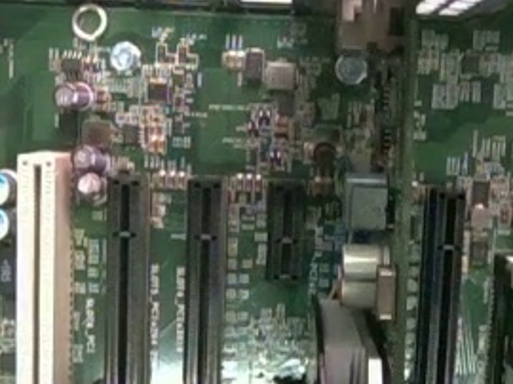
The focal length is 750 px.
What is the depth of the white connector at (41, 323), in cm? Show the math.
Actual size ≈ 1.3 cm
Edges: (16, 323), (69, 323)
Size in pixels = 69 - 16 = 53 px
Depth = focal length * actual size / size in pixels = 750 * 1.3 / 53 = 18.4 cm
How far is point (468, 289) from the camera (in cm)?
19.9
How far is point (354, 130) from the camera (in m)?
0.20
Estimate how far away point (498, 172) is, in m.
0.20
